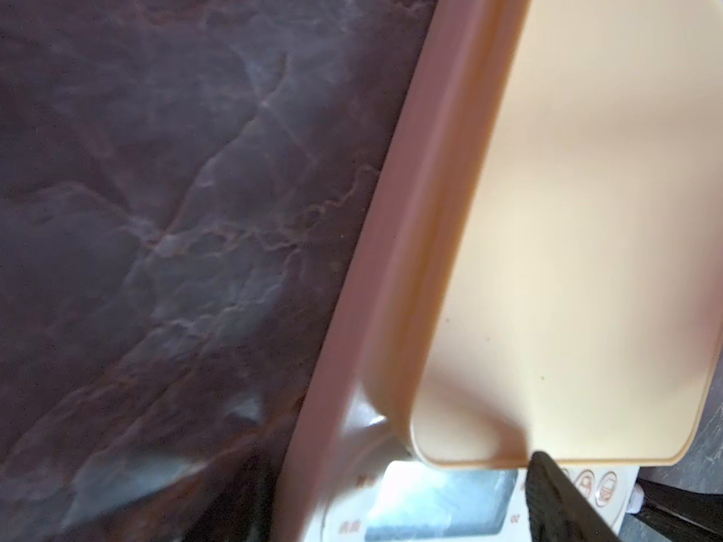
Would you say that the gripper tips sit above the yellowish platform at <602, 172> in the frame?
No.
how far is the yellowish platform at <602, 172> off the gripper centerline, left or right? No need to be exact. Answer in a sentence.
With respect to the gripper tips, the lateral displacement of the yellowish platform at <602, 172> is 2 in to the right.
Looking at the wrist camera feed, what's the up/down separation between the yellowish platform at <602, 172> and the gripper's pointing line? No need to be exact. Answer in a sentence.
In the gripper frame, the vertical correction needed to align with the yellowish platform at <602, 172> is 2 in up.
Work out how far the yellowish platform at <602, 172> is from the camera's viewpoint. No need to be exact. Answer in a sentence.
The yellowish platform at <602, 172> appears at a camera distance of 4 in.
